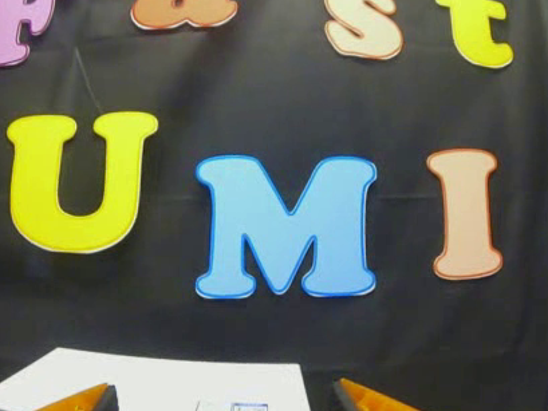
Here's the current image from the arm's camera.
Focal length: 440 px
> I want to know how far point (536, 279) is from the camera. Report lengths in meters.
0.802
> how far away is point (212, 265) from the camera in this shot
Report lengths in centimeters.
78.0
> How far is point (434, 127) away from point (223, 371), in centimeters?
66.9
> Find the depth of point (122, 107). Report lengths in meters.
0.790
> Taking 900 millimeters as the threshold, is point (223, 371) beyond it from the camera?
no
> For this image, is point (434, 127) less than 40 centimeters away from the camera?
no
